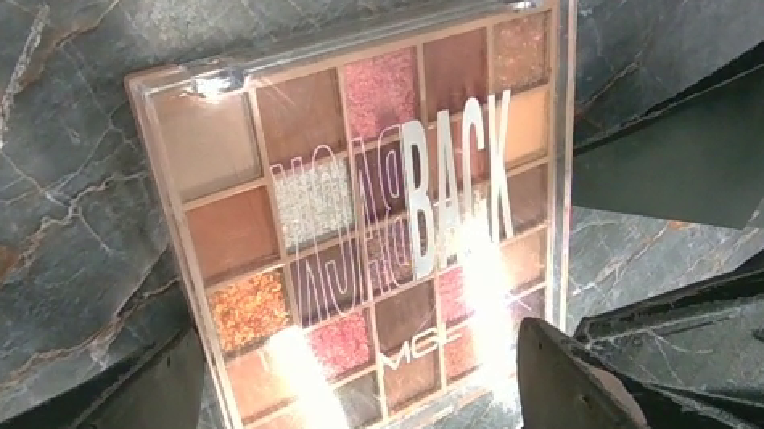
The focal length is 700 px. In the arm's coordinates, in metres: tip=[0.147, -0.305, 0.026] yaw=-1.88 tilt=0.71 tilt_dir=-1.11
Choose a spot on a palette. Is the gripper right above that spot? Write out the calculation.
Palette: at (361, 159)
Where the gripper would land: (321, 307)
Gap right in the image ≈ 0.010 m
Gap up in the image ≈ 0.034 m
Image right, in the arm's axes = (cos(yaw), sin(yaw)) = (cos(-1.88), sin(-1.88)) = (-0.304, -0.953)
Image up, in the arm's axes = (-sin(yaw), cos(yaw)) = (0.953, -0.304)
Move = gap right · image right + gap up · image up = 0.010 · (-0.304, -0.953) + 0.034 · (0.953, -0.304) = (0.029, -0.020) m
Goal = tip + move = (0.147, -0.305) + (0.029, -0.020) = (0.176, -0.325) m
Length of the move = √(0.029² + (-0.020)²) = 0.035 m
Lined up (within 0.02 m)? 0.035 ≥ 0.02, so no
